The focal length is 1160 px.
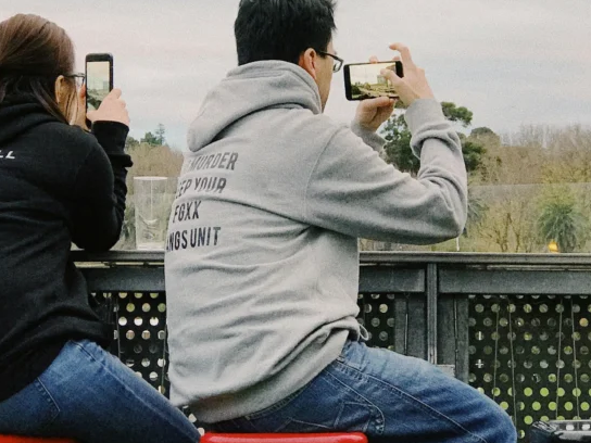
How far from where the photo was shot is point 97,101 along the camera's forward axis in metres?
2.49

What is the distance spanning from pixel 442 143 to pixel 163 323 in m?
0.81

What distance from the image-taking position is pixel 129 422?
2.10m

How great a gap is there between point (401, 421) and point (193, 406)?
0.37 m

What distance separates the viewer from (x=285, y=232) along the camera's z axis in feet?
6.84

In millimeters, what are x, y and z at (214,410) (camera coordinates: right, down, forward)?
(-146, 340, 2091)

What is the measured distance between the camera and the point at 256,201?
6.83ft

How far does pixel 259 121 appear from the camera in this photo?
84.6 inches

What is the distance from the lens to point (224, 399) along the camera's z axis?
206cm

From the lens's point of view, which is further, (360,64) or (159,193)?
(159,193)

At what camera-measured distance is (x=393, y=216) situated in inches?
82.2

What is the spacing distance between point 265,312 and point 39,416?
45cm

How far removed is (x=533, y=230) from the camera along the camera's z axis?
16.3 meters

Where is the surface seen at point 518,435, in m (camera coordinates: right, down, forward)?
(0.50, 0.48, 2.65)

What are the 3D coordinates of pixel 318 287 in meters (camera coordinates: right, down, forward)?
(0.04, 0.12, 2.10)

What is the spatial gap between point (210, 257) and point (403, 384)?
1.34 ft

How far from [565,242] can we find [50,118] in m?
17.1

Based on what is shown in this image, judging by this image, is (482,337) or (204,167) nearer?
(204,167)

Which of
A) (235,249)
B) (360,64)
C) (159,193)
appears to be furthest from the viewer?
(159,193)

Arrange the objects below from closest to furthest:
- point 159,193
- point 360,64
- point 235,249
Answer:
point 235,249
point 360,64
point 159,193

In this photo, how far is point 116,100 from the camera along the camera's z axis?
249 cm

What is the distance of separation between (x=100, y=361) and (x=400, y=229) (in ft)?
1.93

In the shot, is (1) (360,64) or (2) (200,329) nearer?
(2) (200,329)
